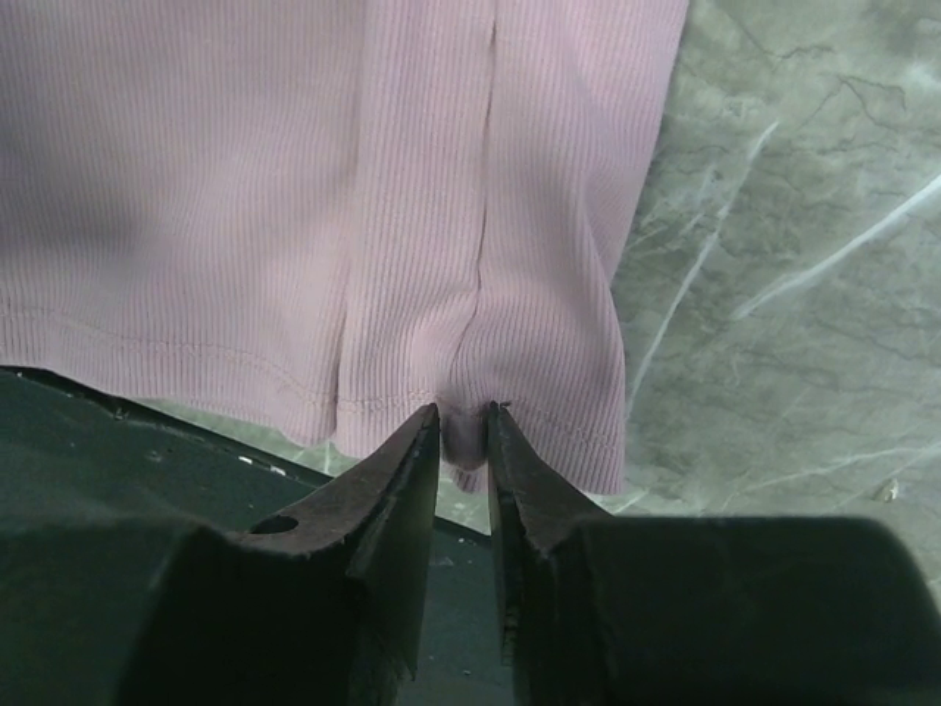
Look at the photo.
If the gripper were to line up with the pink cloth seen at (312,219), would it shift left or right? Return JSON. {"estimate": "left"}
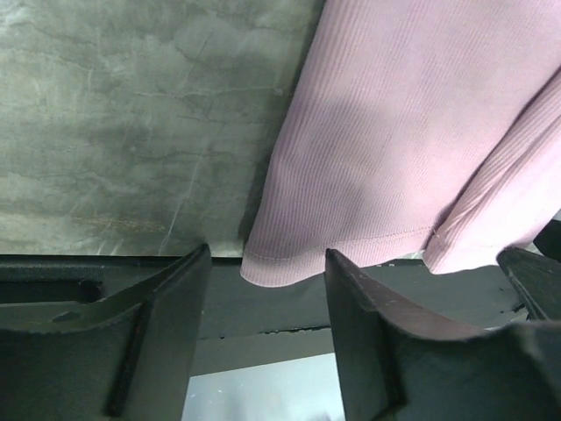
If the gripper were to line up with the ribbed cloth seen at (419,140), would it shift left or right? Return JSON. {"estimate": "right"}
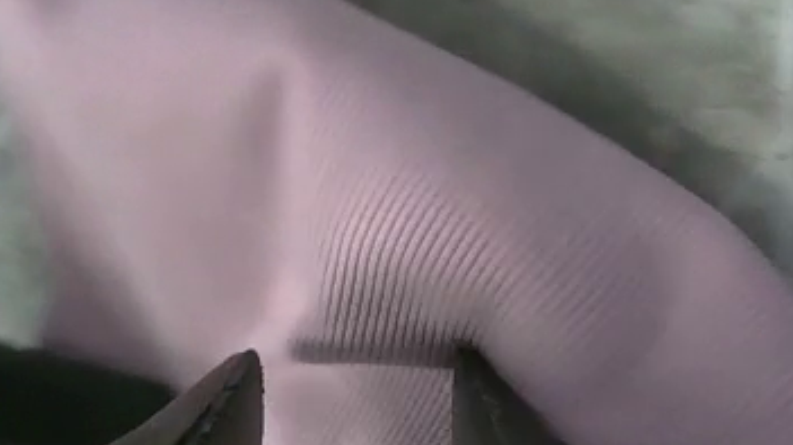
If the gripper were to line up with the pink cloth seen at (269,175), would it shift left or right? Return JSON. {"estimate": "left"}
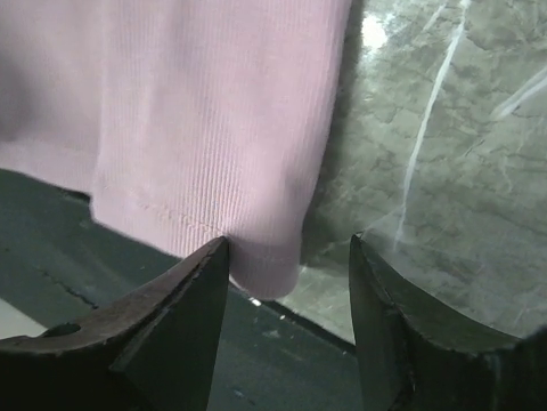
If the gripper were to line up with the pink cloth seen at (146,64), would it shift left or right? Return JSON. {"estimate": "left"}
